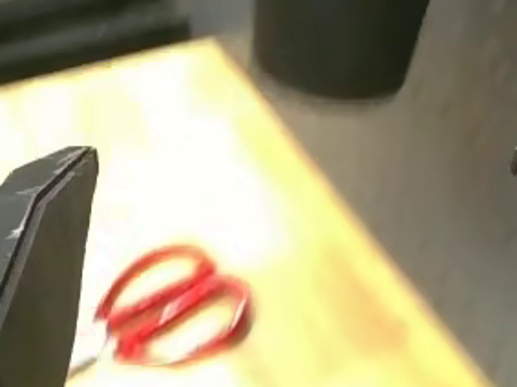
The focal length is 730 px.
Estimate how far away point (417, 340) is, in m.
0.422
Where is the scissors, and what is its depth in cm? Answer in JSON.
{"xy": [121, 333], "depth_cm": 43.0}
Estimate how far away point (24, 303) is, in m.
0.088
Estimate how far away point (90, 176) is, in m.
0.119
